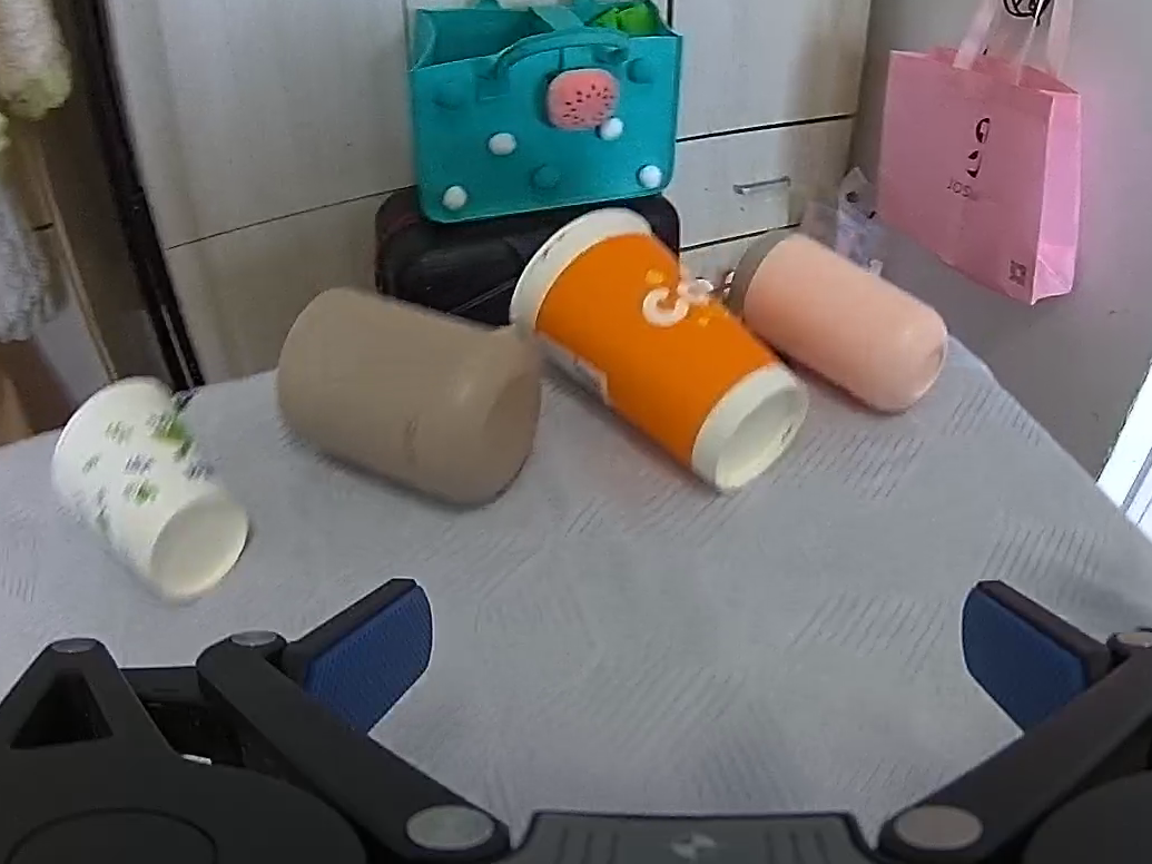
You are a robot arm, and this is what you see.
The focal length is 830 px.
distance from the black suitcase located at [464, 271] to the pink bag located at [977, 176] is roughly 62.2 cm
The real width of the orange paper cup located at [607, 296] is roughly 6.7 cm.
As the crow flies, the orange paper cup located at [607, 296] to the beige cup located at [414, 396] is 10.3 cm.
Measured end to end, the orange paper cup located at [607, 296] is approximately 15.0 cm.
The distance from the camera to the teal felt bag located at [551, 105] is 79.2 cm.
